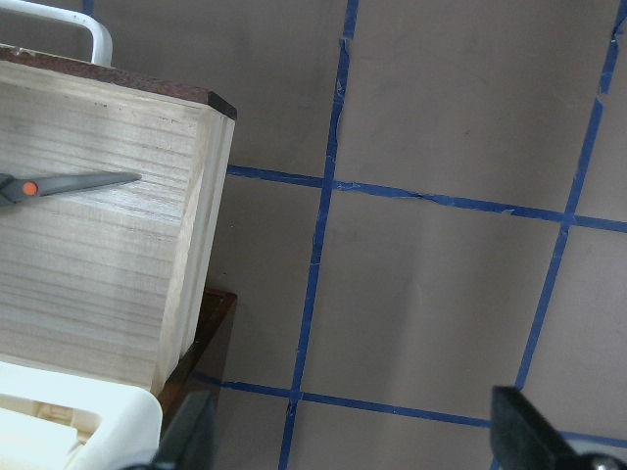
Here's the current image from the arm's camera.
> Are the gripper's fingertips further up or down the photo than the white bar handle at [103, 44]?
Down
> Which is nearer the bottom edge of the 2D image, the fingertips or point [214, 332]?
The fingertips
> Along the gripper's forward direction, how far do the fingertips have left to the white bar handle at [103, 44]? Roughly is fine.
Around 0.16 meters
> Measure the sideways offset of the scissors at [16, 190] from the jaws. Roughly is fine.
0.24 meters left
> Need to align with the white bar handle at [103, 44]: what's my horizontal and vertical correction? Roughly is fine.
0.15 meters left and 0.17 meters up
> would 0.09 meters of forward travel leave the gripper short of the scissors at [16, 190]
Yes
